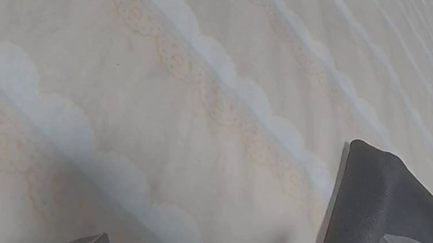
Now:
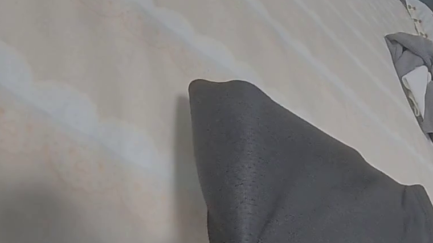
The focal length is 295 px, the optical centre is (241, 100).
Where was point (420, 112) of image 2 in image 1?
out of view
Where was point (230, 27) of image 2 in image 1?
[376, 92]
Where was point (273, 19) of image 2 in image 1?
[402, 88]
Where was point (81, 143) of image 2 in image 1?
[294, 165]
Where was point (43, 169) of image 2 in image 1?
[273, 178]
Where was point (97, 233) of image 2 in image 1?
[294, 226]
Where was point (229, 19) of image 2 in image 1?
[376, 86]
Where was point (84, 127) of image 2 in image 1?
[296, 154]
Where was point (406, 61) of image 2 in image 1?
out of view
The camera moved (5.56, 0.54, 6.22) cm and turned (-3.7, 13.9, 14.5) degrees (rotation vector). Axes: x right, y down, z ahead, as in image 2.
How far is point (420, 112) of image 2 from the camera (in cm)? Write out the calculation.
In image 1: out of view, so can't triangulate
Depth by eye ≈ 47.0 cm
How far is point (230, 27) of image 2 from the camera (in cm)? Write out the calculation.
In image 1: (376, 92)
Lens distortion: too large to triangulate
Depth by eye ≈ 19.6 cm
